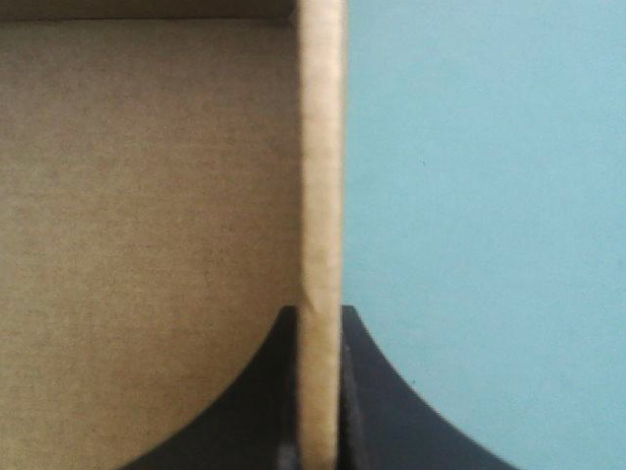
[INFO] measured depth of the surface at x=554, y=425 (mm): 339
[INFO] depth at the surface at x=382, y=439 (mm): 68
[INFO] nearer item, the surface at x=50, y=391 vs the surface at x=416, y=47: surface at x=50, y=391
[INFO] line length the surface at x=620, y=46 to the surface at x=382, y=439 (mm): 461
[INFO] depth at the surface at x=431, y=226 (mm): 378
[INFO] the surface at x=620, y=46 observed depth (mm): 408
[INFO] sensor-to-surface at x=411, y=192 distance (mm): 384
